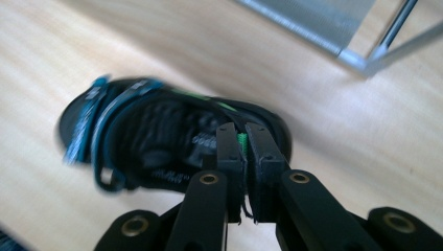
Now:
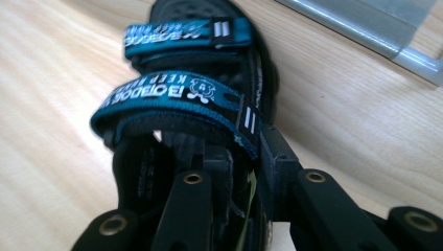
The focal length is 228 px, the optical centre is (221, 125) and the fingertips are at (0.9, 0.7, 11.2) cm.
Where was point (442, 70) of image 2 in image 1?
[367, 66]
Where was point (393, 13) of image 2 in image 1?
[337, 23]
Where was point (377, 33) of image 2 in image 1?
[325, 39]
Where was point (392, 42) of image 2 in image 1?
[335, 45]
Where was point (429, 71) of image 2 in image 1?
[360, 67]
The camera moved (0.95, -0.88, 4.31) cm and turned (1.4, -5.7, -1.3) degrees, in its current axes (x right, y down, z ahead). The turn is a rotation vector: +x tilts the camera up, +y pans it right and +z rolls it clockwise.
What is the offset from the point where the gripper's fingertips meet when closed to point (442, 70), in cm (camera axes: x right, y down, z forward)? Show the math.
In image 1: (367, 66)
Lens distortion: small
With the camera's turn undone = (367, 66) rotated by (-1.4, 5.7, 1.3) degrees = (402, 72)
Shift in x = 402 - 442 = -40 px
Pixels from centre = 402 - 221 = 181 px
Depth = (focal length * move right - pixels from centre * move ahead) / shift = (228 * 0.95 - 181 * 4.31) / (-40) = (216.6 - 780.11) / (-40) = -563.51 / (-40) = 14.1 cm
Right of the camera = (x - centre x) * depth / focal length = (442 - 221) * 14.1 / 228 = 13.7 cm
Down from the camera = (y - centre y) * depth / focal length = (70 - 125) * 14.1 / 228 = -3.4 cm
From the fingertips = (right, down, depth) - fingertips = (13.7, -3.4, 14.1) - (0.9, 0.7, 11.2) = (12.8, -4.1, 2.9) cm
If I closed now, would that point be between the fingertips? no
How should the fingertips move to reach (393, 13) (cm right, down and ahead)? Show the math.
In image 1: (337, 23)
Lens distortion: small
With the camera's turn undone = (337, 23) rotated by (-1.4, 5.7, 1.3) degrees = (368, 27)
Shift in x = 368 - 393 = -25 px
Pixels from centre = 368 - 221 = 147 px
Depth = (focal length * move right - pixels from centre * move ahead) / shift = (228 * 0.95 - 147 * 4.31) / (-25) = (216.6 - 633.57) / (-25) = -416.97 / (-25) = 16.7 cm
Right of the camera: about 12.8 cm
Down from the camera: about -8.3 cm
From the fingertips = (right, down, depth) - fingertips = (12.8, -8.3, 16.7) - (0.9, 0.7, 11.2) = (11.9, -9.0, 5.5) cm
If I closed now, would that point be between the fingertips? no
